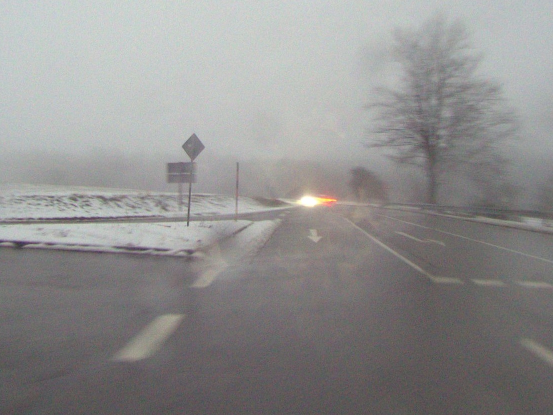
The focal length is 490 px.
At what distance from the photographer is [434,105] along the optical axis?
1715 inches

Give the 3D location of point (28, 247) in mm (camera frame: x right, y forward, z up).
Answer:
(-5398, 10226, -859)

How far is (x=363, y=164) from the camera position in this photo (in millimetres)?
61080

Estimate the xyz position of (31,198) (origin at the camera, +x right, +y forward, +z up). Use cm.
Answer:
(-1215, 2325, 41)

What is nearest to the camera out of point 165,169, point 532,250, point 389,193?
point 532,250

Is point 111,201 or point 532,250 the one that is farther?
point 111,201

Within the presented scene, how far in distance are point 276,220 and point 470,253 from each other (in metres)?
10.7

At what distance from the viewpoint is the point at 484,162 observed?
4011 centimetres

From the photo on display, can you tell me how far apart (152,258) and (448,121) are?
32803 mm

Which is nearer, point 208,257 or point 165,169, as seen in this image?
point 208,257

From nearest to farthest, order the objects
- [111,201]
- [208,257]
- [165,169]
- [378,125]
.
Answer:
[208,257], [111,201], [165,169], [378,125]

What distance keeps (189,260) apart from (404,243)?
238 inches

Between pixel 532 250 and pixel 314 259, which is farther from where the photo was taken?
pixel 532 250

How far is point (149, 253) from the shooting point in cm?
1009

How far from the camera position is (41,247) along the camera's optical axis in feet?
33.7

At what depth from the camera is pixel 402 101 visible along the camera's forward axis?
38395 millimetres

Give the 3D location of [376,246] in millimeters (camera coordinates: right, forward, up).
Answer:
(2424, 12644, -903)

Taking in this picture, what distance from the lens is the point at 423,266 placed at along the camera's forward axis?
32.0 feet

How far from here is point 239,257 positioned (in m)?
10.0

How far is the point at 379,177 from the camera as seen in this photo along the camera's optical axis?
6115 centimetres

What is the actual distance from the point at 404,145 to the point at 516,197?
16315 millimetres

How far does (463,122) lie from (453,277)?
103 ft

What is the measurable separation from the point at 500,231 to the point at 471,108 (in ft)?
48.6
